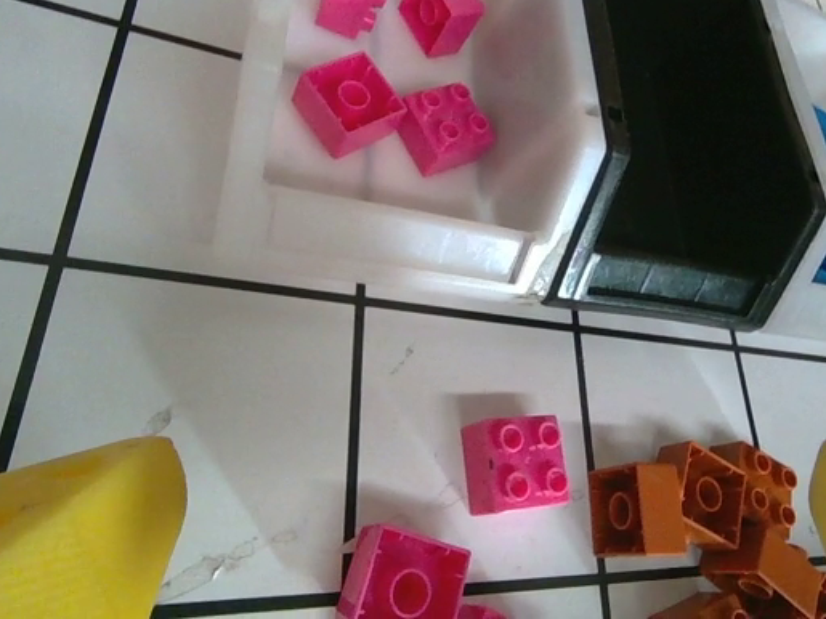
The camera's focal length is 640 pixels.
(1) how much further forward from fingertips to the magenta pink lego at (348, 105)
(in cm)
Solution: 17.6 centimeters ahead.
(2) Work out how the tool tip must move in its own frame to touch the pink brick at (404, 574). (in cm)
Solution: Go 2.6 centimeters to the left, 10.4 centimeters down and 5.7 centimeters forward.
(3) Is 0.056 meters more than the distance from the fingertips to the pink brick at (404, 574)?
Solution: No
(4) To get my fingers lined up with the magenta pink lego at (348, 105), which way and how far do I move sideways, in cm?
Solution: That's 5.6 centimeters to the left.
